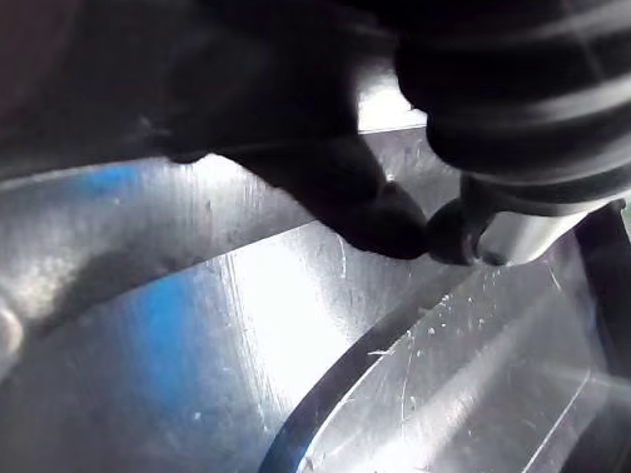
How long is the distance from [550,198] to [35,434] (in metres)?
0.14

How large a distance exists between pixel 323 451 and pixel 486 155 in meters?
0.09

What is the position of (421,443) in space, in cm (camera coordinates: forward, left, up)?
(13.1, -3.7, -7.2)

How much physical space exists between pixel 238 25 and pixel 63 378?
11.1 cm

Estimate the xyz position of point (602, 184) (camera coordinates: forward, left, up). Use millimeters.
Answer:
(61, -47, 8)

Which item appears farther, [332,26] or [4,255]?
[4,255]

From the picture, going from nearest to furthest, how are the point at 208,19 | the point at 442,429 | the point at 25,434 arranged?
the point at 208,19 < the point at 25,434 < the point at 442,429

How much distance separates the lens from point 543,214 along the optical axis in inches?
2.83

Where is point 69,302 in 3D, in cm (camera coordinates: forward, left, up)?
(11.9, 7.6, -2.0)

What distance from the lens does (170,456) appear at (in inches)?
4.18

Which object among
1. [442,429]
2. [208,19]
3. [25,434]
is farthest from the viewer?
[442,429]

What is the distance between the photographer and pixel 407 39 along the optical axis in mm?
75

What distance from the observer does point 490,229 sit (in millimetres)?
82

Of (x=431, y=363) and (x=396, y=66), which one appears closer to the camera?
(x=396, y=66)

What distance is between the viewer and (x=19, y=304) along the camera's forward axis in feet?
0.38

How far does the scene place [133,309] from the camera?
0.11 metres

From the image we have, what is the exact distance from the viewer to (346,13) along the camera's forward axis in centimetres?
8.3

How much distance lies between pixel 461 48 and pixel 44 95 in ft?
0.32

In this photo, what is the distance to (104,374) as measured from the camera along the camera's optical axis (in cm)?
11.7

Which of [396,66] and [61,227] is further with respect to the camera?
[61,227]

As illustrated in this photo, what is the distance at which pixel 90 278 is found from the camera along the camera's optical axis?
0.12m

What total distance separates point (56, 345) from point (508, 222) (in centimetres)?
13.0

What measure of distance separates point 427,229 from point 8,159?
0.12 m
